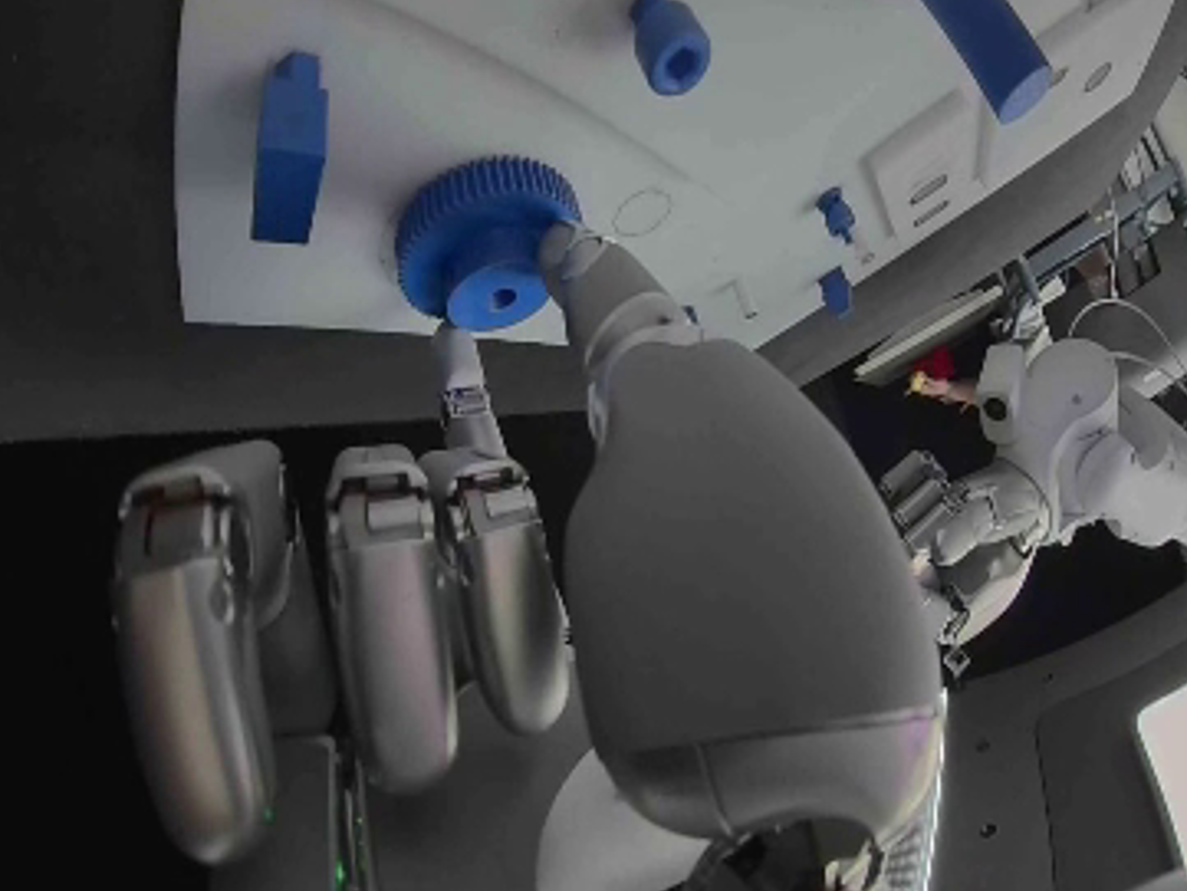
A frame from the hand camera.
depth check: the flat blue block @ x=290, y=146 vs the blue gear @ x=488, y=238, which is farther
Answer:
blue gear
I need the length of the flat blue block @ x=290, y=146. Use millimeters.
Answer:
31
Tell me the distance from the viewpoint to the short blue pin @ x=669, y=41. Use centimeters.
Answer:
6.6
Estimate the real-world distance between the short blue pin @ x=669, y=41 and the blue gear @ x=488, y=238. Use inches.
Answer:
2.6
